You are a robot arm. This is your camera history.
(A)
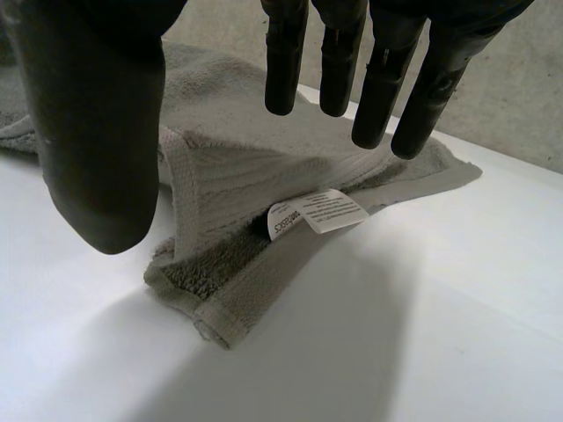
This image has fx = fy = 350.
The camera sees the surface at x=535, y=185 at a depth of 0.454 m.
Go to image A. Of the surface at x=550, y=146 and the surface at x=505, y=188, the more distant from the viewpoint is the surface at x=550, y=146.
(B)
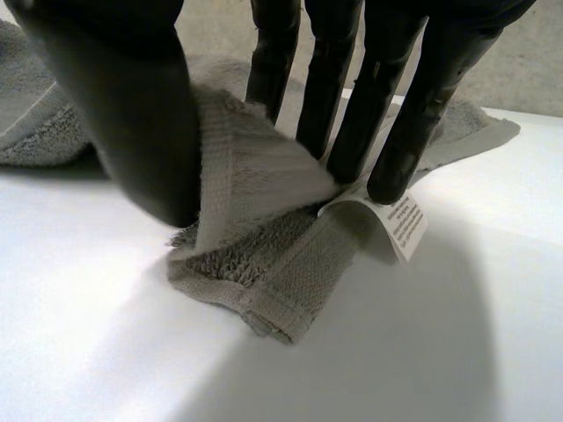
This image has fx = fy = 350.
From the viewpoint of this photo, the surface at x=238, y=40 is 0.772 m away.
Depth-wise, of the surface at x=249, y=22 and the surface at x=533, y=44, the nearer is the surface at x=533, y=44.
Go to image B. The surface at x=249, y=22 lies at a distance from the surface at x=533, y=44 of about 0.527 m.
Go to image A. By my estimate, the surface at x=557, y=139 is 0.569 m from the camera.
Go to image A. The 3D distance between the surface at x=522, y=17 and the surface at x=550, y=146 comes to 0.214 m.
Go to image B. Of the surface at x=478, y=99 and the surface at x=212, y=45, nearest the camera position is the surface at x=478, y=99.
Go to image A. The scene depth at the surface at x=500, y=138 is 0.607 m.
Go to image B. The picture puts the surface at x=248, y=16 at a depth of 0.742 m.
